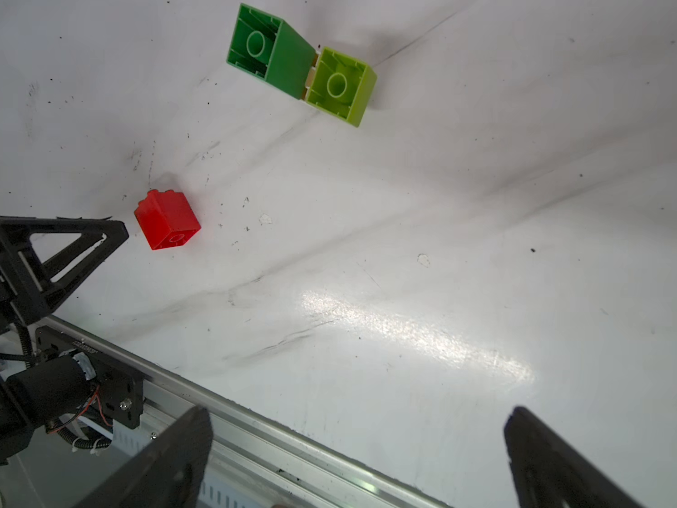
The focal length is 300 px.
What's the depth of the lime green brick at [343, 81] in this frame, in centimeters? 19.0
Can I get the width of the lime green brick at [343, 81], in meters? 0.036
